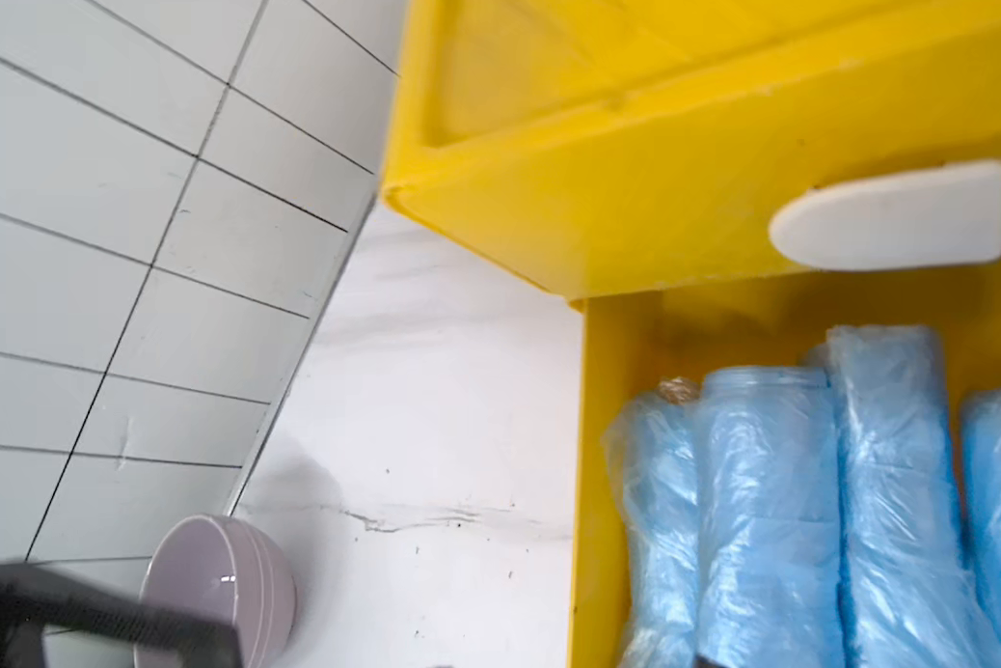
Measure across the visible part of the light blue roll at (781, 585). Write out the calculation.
Physical size ≈ 3.6 cm
Edge pixels: (701, 590), (839, 583)
Apparent size = √((839 - 701)² + (590 - 583)²) = 138 px
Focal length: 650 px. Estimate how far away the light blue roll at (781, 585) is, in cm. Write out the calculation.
Distance from the camera = focal length · physical size / apparent size = 650 · 3.6 / 138 = 17.0 cm
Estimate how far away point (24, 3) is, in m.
0.380
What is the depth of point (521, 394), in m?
0.387
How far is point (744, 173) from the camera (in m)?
0.115
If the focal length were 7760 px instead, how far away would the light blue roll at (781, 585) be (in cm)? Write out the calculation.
Distance from the camera = focal length · physical size / apparent size = 7760 · 3.6 / 138 = 202.4 cm
